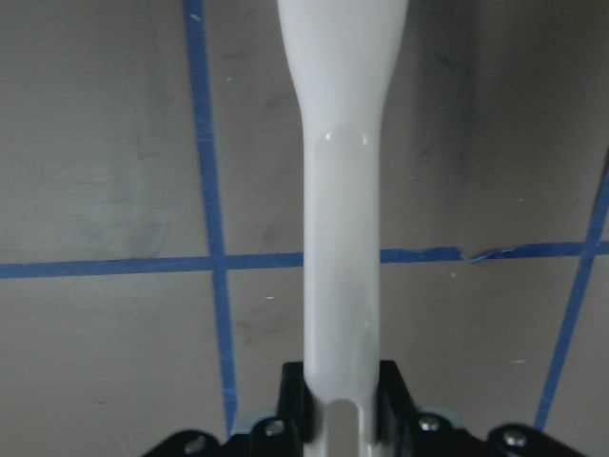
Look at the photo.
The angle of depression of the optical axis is 66 deg.
